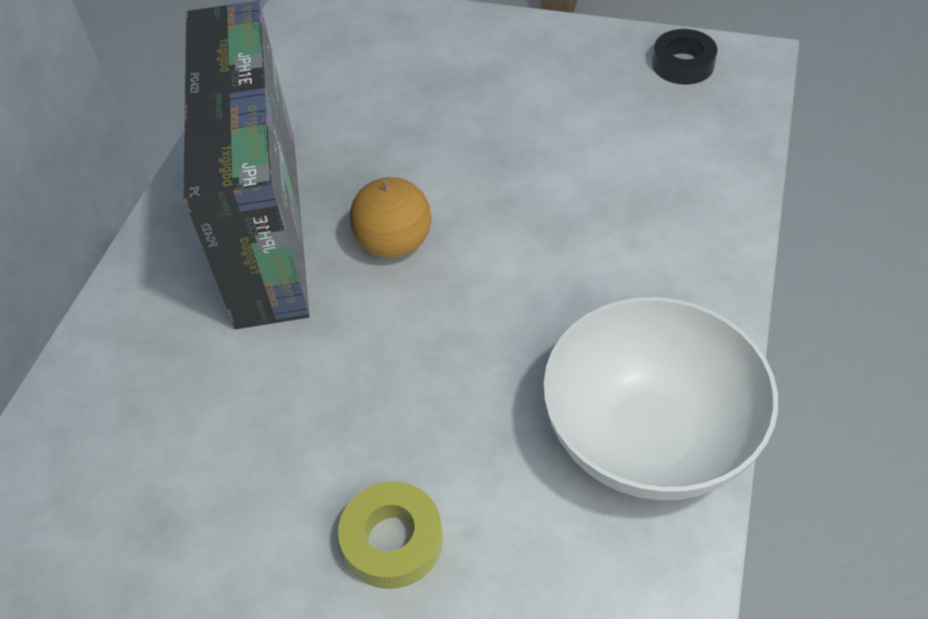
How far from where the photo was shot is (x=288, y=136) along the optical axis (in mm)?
831

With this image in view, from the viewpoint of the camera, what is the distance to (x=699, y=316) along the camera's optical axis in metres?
0.677

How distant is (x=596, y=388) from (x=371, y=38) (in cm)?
46.0

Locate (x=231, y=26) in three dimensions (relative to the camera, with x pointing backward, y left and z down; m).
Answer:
(-0.749, 0.176, -0.215)

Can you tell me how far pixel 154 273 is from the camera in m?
0.792

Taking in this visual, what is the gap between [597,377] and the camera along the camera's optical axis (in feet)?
2.276

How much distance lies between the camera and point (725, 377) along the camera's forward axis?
2.224ft

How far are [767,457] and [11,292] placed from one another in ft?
3.402

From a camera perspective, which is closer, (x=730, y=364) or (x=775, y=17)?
(x=730, y=364)

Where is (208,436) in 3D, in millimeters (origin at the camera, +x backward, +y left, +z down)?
(-696, 180, 90)

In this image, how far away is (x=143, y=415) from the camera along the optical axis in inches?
27.94

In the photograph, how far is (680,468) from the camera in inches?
25.84

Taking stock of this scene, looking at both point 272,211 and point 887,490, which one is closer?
point 272,211

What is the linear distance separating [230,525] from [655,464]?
0.285 meters

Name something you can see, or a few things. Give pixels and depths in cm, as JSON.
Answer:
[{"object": "box", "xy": [242, 166], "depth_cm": 65.4}, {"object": "bowl", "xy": [660, 398], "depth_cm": 69.2}]

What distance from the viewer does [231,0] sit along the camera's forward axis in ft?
7.220

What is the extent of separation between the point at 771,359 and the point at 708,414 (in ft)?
3.006

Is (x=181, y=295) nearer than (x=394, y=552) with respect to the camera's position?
No
